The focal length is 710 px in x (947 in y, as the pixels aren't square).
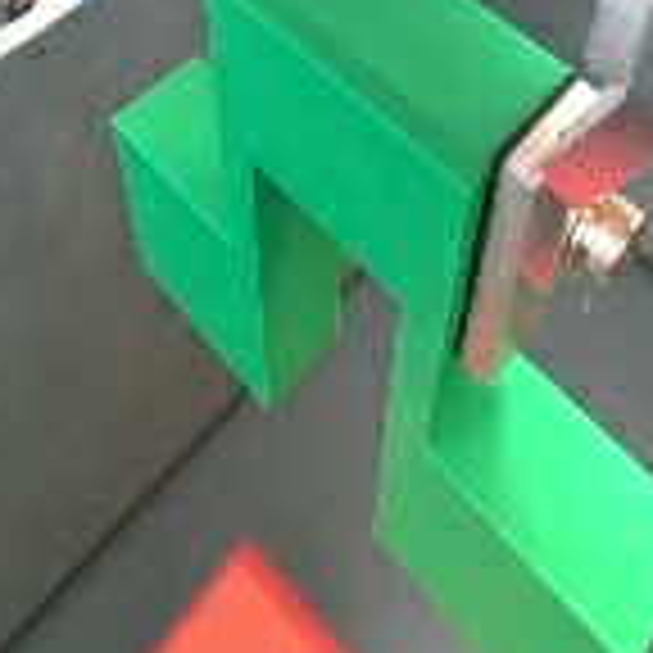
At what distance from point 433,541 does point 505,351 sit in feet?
0.173

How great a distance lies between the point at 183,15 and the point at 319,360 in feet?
0.634

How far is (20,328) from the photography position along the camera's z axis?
1.307 feet

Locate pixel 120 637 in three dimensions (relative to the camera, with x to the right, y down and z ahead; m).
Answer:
(-0.119, 0.134, 0.403)

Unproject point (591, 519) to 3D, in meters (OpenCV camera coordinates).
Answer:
(0.057, 0.031, 0.153)

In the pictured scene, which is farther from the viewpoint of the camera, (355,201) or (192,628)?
(192,628)

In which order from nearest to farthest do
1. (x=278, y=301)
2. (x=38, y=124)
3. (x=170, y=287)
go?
(x=278, y=301) → (x=170, y=287) → (x=38, y=124)

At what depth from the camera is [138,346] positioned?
0.439 meters

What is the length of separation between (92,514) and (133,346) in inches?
3.13

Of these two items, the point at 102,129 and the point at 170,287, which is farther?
the point at 102,129

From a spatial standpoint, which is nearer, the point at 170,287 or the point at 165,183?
the point at 165,183

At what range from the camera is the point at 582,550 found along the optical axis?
0.489 ft

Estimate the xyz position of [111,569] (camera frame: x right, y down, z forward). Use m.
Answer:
(-0.130, 0.110, 0.423)

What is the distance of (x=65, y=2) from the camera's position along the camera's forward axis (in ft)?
1.796

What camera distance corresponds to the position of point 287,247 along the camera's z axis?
0.618ft

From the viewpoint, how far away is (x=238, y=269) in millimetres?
191

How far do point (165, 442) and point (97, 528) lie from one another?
5.7 centimetres

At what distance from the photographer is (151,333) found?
44.4cm

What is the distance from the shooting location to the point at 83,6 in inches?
16.41

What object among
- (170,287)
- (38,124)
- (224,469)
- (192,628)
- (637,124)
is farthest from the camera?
(224,469)

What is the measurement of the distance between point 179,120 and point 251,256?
5.1 cm

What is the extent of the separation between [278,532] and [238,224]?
11.07 inches

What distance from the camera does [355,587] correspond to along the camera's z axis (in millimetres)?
420
